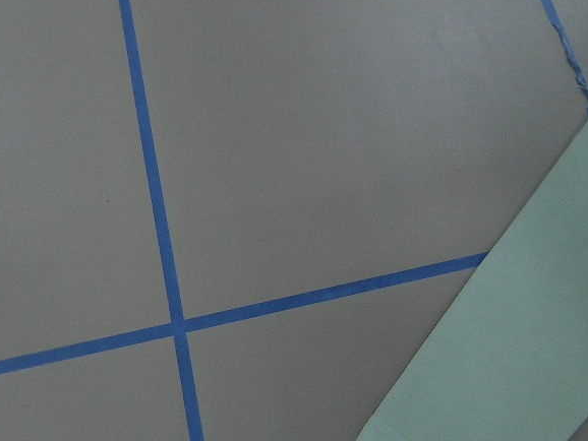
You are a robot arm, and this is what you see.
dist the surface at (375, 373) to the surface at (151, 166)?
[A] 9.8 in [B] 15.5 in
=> A
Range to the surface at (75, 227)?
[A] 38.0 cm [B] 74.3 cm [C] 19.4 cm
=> A
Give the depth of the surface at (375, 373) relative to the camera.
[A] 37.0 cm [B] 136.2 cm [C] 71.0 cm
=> A
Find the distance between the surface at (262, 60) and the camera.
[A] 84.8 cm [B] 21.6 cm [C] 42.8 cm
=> C
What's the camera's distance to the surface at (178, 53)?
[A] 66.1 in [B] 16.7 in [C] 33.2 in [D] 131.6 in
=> B
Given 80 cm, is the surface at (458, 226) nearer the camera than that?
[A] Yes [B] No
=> A
